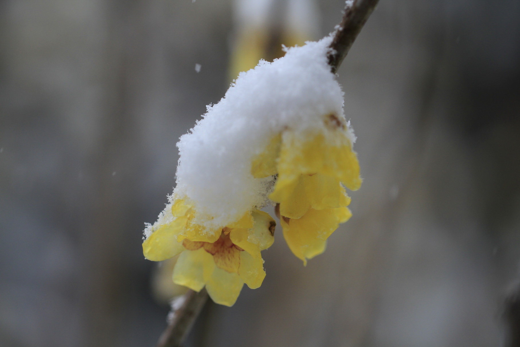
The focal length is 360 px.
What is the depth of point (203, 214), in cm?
6.4
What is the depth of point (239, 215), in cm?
6.3
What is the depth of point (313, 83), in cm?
5.9
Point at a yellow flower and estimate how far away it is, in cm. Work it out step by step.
Position in the image: (310, 182)
Opposite edges: (304, 263), (325, 115)
Span in pixels = sqrt((325 - 304)^2 + (263 - 115)^2) = 149 px
Real span ≈ 2.5 cm
Distance from the camera = focal length * real span / span in pixels = 360 * 2.5 / 149 = 6.0 cm
